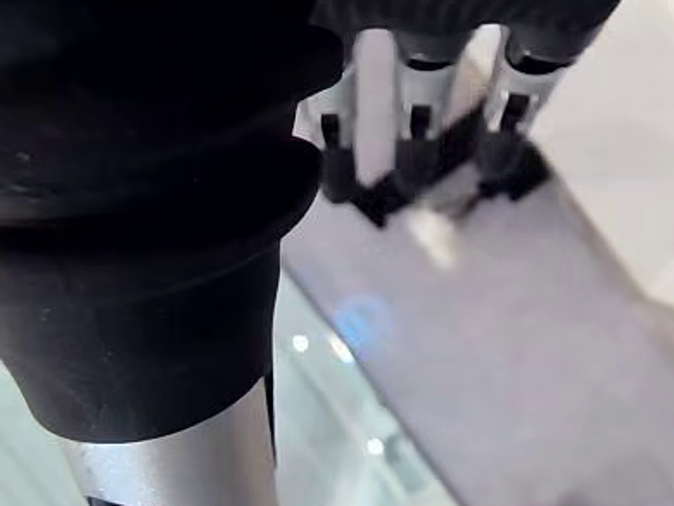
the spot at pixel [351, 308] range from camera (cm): 63.7
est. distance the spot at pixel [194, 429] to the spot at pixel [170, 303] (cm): 2.1
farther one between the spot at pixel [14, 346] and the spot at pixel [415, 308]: spot at pixel [415, 308]
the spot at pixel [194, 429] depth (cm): 7.3
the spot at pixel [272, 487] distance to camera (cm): 8.9
